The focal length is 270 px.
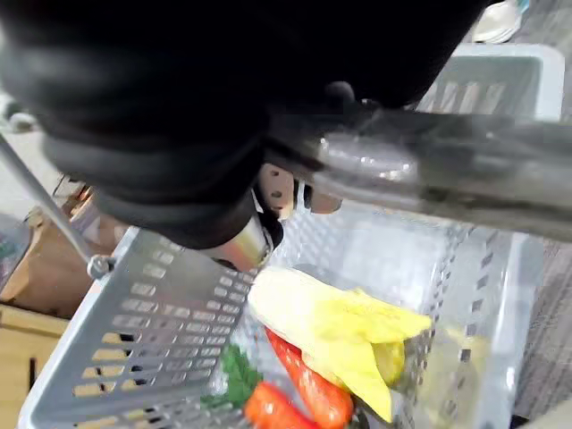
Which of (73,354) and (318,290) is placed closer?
(73,354)

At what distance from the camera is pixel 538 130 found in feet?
0.151

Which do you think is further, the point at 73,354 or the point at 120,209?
the point at 73,354

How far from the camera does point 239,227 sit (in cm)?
8.0

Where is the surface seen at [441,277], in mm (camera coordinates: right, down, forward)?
(153, 50, 253)

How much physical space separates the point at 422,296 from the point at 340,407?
0.141m

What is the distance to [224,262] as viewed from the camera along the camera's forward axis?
100 millimetres

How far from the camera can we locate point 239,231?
0.271 ft

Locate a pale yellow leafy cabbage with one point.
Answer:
[340, 325]

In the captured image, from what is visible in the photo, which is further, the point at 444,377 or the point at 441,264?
the point at 441,264

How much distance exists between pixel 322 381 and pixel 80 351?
0.683ft

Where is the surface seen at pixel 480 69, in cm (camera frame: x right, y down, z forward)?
(13.5, -10.4, 17.9)

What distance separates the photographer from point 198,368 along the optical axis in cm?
32.4

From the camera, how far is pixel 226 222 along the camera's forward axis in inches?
2.82

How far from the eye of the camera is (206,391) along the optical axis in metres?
0.315

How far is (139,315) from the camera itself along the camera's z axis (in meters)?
0.237

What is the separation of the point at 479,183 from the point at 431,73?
0.041 metres

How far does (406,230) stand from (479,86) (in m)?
0.153
